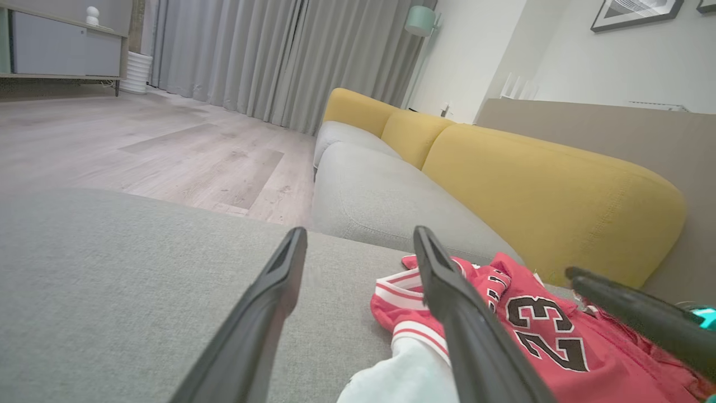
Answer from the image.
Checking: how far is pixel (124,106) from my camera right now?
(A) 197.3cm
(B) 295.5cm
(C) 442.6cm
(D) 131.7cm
(A)

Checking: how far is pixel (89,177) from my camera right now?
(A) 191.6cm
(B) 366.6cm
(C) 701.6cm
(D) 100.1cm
(D)

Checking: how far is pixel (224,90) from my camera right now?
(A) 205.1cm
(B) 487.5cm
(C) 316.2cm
(C)

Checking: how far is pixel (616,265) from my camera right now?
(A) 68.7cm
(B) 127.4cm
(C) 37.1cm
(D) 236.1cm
(A)

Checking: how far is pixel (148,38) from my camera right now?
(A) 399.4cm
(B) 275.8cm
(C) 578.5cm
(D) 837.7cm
(B)

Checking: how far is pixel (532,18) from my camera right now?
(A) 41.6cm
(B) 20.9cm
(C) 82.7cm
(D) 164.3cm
(D)

